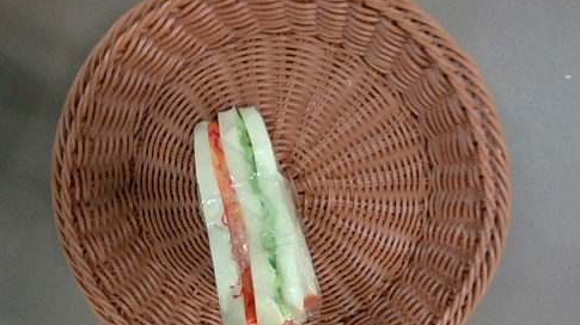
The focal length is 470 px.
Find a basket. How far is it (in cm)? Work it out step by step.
Position in the image: (420, 133)
Edge pixels: (54, 200), (508, 169)
Span in the image = √((508 - 54)² + (200 - 169)²) = 455 px
Physical span ≈ 29.1 cm
Depth = focal length × physical span / span in the image = 470 × 29.1 / 455 = 30.1 cm
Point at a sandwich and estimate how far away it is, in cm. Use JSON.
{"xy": [252, 234], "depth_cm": 25.5}
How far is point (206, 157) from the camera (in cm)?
28.8
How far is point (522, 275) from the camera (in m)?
0.343
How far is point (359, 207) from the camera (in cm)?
32.6
